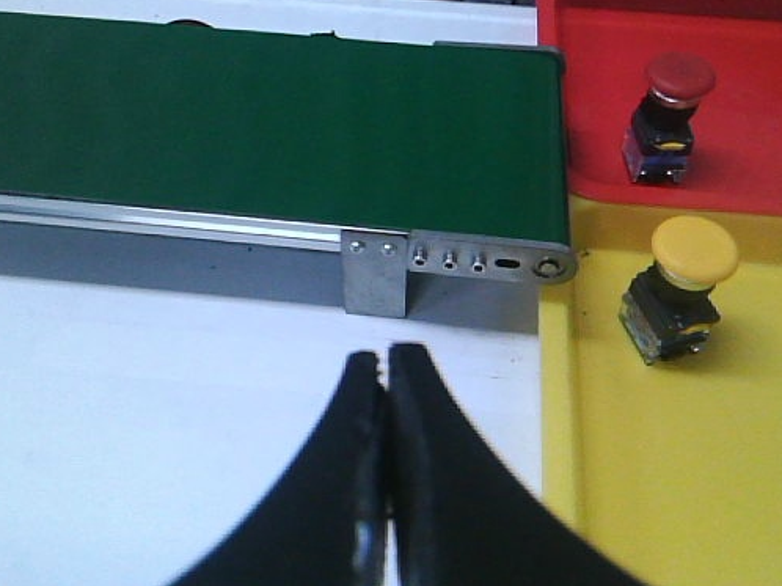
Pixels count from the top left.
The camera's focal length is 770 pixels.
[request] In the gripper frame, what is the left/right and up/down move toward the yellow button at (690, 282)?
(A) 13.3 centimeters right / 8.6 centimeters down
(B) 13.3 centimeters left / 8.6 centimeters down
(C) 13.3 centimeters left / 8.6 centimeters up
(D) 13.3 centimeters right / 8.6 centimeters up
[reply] (A)
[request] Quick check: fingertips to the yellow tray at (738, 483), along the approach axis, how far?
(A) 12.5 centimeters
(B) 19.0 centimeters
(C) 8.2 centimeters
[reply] (B)
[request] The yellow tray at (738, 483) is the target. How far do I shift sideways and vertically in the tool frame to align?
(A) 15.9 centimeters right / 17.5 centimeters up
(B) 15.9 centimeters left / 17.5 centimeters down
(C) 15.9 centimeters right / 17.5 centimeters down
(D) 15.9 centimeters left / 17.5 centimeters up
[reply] (C)
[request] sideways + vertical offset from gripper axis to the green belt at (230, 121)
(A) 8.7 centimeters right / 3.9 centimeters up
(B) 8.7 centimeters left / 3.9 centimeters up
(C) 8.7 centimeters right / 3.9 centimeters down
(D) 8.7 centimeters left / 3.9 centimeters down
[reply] (D)
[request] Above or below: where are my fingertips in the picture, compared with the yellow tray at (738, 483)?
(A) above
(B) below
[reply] (A)
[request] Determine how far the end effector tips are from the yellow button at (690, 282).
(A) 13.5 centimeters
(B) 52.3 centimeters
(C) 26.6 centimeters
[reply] (C)
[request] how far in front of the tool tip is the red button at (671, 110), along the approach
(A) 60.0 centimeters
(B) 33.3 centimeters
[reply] (B)
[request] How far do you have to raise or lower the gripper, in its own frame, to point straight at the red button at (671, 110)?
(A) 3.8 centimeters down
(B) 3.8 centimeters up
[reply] (A)
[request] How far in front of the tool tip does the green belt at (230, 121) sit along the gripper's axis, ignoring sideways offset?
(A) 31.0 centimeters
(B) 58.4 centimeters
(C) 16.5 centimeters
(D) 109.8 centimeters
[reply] (A)
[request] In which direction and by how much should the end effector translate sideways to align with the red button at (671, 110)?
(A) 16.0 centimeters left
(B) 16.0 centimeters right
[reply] (B)
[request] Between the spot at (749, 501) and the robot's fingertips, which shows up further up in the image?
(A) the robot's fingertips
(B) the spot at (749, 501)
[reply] (A)
